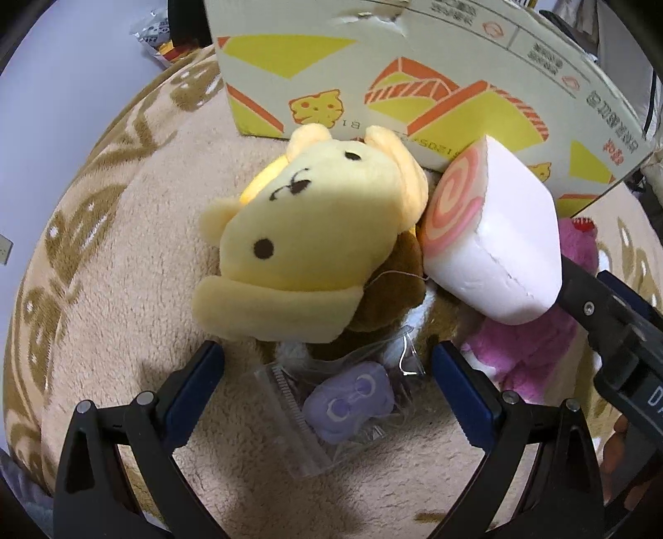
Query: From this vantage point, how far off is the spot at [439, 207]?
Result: The depth is 4 inches.
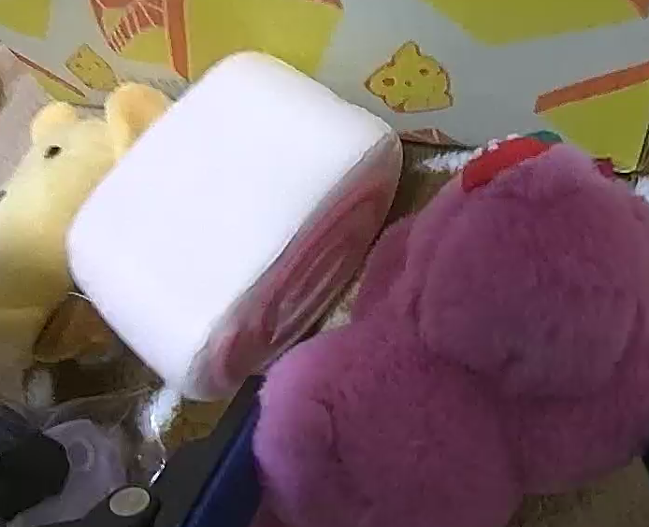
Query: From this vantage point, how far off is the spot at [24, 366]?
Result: The depth is 7 inches.
